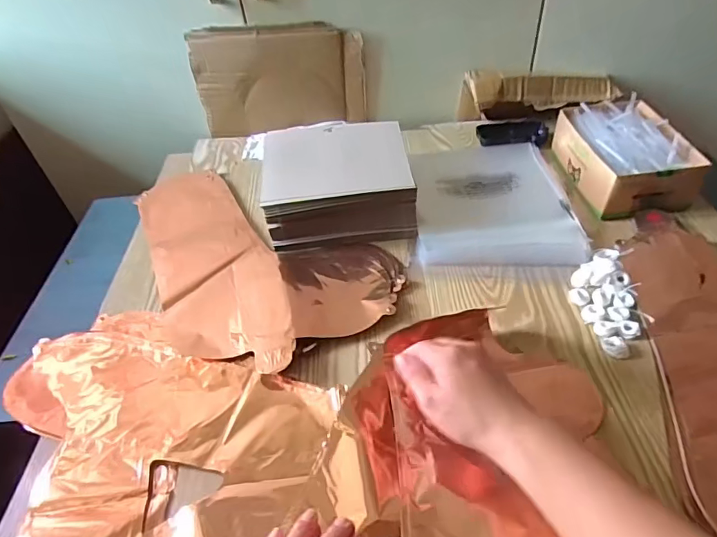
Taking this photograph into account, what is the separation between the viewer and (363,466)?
1.370ft

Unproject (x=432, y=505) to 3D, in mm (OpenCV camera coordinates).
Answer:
(60, 193, 382)

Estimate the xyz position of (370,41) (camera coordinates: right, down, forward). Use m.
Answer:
(0.020, -0.370, 0.764)

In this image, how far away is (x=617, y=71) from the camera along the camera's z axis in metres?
0.887

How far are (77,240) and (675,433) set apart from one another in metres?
0.799

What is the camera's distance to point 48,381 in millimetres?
493

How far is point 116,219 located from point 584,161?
733 millimetres

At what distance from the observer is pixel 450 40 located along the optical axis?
2.526 ft

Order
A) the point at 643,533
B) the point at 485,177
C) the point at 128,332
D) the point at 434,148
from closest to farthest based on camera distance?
the point at 643,533, the point at 128,332, the point at 485,177, the point at 434,148

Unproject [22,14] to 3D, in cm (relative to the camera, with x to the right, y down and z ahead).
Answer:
(-61.4, -46.5, 85.7)

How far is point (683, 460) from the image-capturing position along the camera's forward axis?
0.403 meters

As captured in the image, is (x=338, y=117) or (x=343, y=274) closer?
(x=343, y=274)

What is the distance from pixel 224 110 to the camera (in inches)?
33.10

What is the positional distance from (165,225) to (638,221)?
0.638 m

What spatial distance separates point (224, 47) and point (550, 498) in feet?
2.497

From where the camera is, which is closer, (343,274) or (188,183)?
(343,274)

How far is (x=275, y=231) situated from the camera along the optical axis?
615mm

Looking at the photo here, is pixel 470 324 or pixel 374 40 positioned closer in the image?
pixel 470 324

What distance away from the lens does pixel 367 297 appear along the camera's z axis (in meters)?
0.548

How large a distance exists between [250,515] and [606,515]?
269mm

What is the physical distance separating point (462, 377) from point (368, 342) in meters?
0.162

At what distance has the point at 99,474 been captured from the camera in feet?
1.383

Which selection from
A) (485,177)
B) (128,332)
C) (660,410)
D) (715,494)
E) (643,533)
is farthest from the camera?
(485,177)
